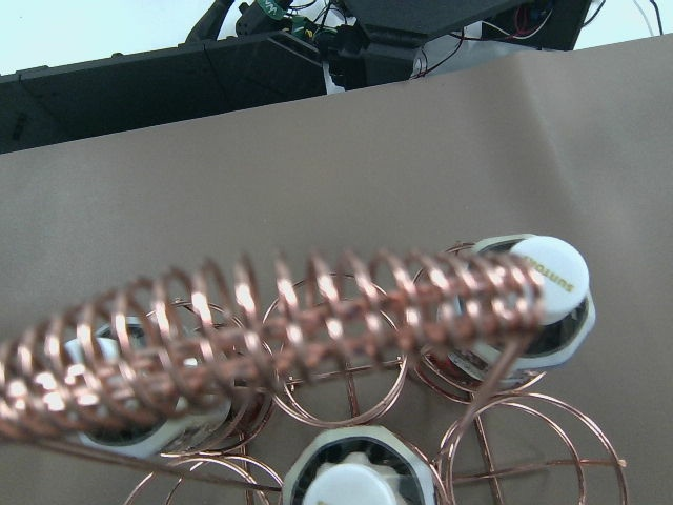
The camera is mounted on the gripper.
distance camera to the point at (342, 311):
129 millimeters
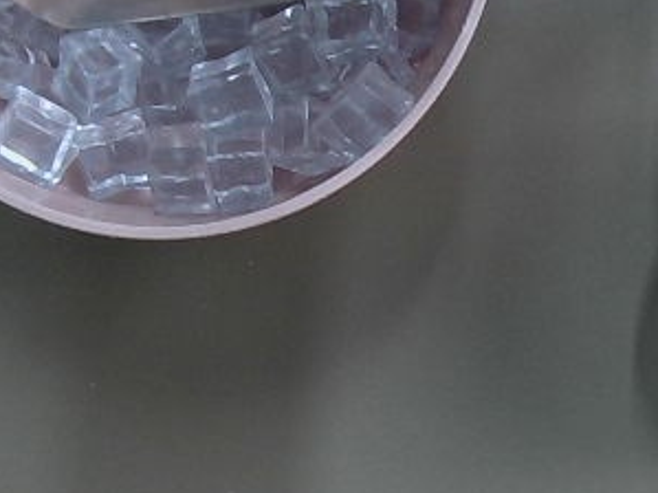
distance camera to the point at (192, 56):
345 millimeters
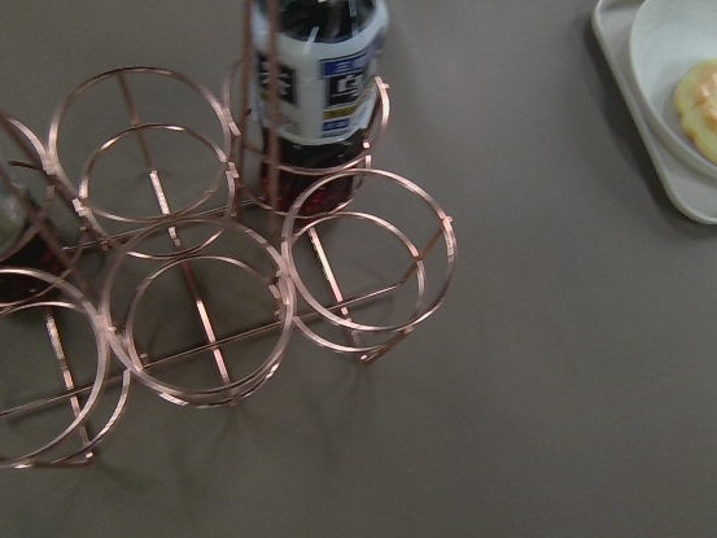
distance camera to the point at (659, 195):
483 millimeters
